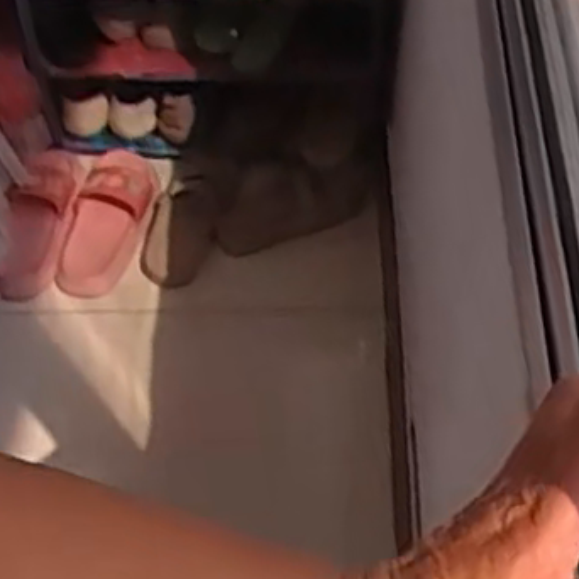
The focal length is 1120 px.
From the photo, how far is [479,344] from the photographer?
5.528ft

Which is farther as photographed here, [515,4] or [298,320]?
[298,320]

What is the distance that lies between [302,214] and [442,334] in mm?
318

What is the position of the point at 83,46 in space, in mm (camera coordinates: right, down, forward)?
(-282, -335, 1568)

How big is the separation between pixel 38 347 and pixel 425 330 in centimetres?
57.5

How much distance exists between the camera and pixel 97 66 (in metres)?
1.579

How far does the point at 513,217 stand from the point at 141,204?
52.3 centimetres

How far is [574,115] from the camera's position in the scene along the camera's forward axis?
4.445 ft

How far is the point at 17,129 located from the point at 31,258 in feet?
0.654

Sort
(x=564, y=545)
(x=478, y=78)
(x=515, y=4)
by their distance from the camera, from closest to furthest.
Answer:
(x=564, y=545) → (x=515, y=4) → (x=478, y=78)

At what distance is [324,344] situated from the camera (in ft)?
5.038

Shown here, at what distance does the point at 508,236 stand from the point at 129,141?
56.1 cm

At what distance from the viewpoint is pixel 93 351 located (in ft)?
5.046

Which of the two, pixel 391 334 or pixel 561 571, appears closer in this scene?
pixel 561 571

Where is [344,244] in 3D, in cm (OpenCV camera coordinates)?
(7.7, -6.3, 155.8)

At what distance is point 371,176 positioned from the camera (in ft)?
5.096

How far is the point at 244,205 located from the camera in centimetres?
156.8

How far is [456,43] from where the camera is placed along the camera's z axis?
146.2cm

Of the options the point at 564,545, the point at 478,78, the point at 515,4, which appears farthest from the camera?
the point at 478,78

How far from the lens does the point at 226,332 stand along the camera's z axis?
1.532 meters

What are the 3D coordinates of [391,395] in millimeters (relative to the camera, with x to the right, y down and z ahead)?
(142, 146, 1544)

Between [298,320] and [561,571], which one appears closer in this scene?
[561,571]

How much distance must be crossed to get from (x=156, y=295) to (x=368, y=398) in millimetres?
322
